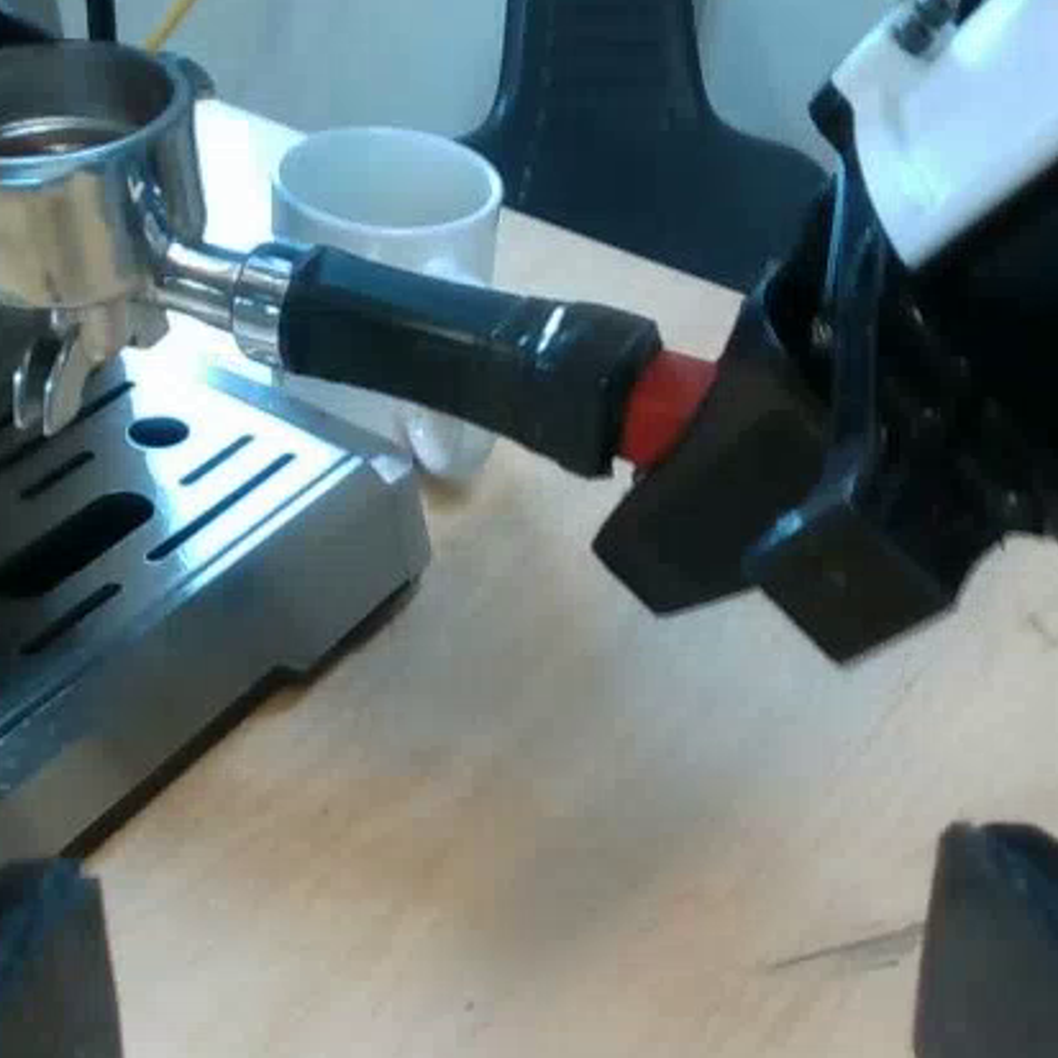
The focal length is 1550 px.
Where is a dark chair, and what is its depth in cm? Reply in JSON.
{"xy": [621, 108], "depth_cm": 122.3}
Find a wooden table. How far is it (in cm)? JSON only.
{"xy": [582, 828], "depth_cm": 44.8}
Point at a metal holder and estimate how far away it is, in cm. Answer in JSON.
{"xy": [57, 162], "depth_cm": 30.8}
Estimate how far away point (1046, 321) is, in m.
0.23
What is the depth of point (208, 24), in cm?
160.5
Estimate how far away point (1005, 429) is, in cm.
23.2
